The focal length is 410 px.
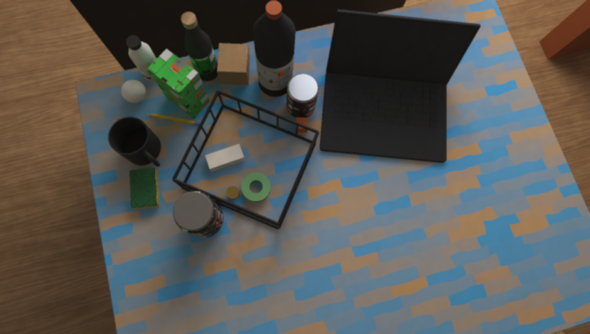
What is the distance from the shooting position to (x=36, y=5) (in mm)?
2042

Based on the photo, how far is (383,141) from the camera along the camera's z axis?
102.6 cm

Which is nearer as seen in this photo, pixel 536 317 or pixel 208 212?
pixel 208 212

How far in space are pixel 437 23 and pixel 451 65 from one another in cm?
14.1

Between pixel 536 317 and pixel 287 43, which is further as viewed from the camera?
pixel 536 317

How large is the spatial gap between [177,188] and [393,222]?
1.728 feet

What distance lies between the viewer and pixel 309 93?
0.943 meters

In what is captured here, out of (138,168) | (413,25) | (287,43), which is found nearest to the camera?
(287,43)

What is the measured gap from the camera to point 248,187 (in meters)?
0.978

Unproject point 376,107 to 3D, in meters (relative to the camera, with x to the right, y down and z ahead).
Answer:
(0.207, -0.152, 1.046)

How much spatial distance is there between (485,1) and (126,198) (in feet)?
3.584

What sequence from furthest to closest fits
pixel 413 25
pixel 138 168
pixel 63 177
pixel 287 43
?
1. pixel 63 177
2. pixel 138 168
3. pixel 413 25
4. pixel 287 43

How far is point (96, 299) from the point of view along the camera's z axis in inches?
67.87

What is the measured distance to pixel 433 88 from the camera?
3.491 ft

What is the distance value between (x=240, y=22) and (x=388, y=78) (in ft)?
2.347

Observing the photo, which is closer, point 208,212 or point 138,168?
point 208,212

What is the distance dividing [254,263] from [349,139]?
1.244ft

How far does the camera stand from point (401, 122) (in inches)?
40.89

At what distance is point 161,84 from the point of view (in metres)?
0.931

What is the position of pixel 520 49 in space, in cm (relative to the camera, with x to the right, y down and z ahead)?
(114.7, -59.5, 208.3)

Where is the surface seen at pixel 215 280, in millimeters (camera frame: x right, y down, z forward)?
(-183, 260, 943)

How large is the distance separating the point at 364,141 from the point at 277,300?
0.434 metres

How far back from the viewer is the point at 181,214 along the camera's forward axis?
82.8 centimetres
